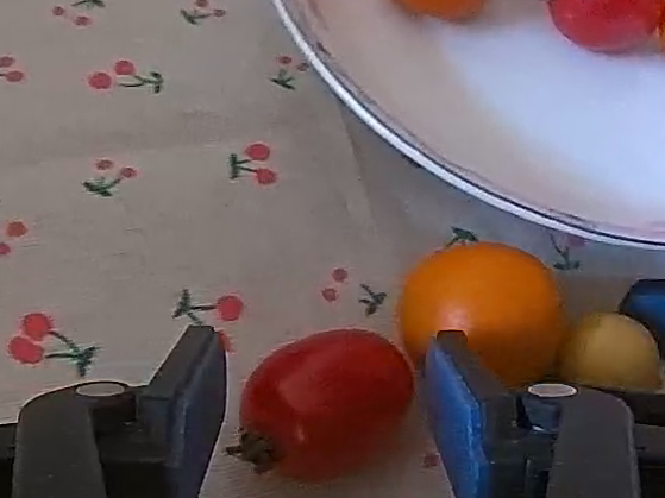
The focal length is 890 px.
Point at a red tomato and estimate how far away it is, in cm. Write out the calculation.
Pixel: (326, 403)
Endpoints: (324, 481), (328, 332)
Size in the image = √((328 − 324)² + (481 − 332)²) = 149 px
True size ≈ 2.9 cm
Distance from the camera = focal length × true size / size in the image = 890 × 2.9 / 149 = 17.3 cm
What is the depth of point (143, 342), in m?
0.184
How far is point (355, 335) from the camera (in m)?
0.176
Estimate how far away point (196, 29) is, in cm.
24.2
